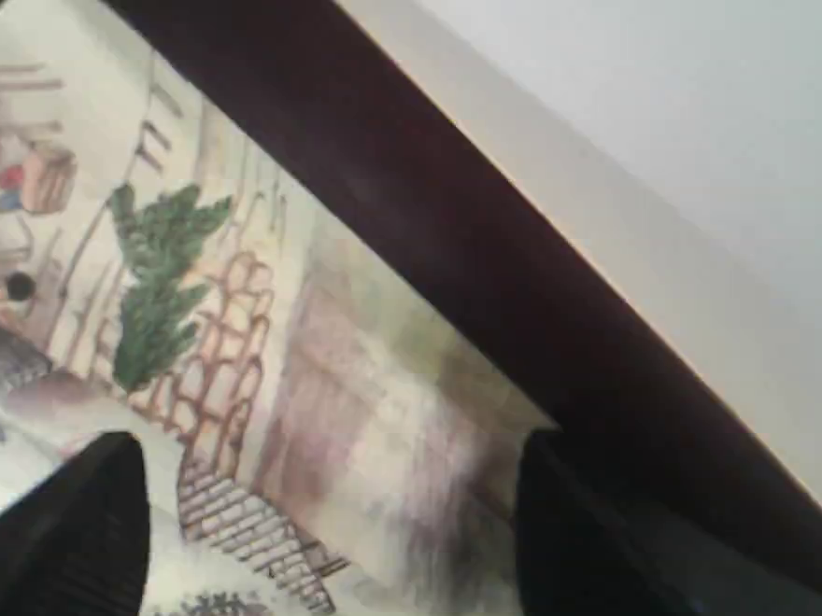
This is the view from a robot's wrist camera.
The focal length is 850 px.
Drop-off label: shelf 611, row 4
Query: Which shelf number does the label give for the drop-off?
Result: The label gives shelf 611.
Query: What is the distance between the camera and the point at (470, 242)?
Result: From the lens, the point at (470, 242) is about 123 mm away.
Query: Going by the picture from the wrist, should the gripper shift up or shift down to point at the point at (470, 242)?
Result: To face the point at (470, 242) head-on, the arm should shift in its camera frame up.
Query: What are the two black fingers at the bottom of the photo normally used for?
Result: Gripping and holding things
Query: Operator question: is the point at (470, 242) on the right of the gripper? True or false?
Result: true
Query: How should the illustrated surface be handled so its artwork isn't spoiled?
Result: Gently, without scratching it
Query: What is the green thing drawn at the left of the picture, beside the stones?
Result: Plant
